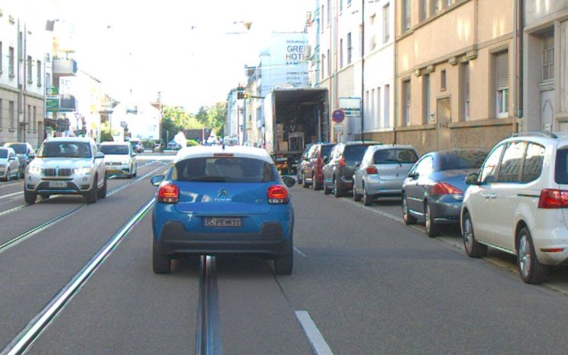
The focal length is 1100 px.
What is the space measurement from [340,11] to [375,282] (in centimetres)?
5246

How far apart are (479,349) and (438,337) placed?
57cm

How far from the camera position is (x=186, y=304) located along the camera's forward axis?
1073 cm

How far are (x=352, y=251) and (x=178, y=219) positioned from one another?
4509mm

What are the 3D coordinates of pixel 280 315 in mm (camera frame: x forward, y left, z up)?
(10165, 27, -1205)

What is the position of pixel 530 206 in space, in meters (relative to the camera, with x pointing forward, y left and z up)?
(13.27, -2.94, -0.33)

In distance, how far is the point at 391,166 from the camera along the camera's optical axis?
28271 millimetres

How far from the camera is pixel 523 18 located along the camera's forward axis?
27023mm

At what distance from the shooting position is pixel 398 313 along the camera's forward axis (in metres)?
10.5

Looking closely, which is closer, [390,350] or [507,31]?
[390,350]

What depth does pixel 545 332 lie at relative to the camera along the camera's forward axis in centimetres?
974

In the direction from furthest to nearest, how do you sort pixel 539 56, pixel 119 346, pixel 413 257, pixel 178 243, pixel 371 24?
pixel 371 24, pixel 539 56, pixel 413 257, pixel 178 243, pixel 119 346

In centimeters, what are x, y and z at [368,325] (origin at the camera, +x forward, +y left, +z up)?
(966, -73, -123)

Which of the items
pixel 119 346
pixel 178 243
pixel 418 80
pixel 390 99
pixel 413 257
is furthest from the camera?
pixel 390 99

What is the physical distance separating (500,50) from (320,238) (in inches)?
493

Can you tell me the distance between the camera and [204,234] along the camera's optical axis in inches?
487

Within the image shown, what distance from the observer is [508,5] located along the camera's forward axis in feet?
93.6

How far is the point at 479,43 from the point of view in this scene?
31.6 metres

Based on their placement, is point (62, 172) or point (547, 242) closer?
point (547, 242)

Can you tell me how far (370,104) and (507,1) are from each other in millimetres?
23851

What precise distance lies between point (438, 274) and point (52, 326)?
5891 millimetres

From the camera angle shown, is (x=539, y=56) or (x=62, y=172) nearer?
(x=539, y=56)

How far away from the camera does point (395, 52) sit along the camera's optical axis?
1770 inches
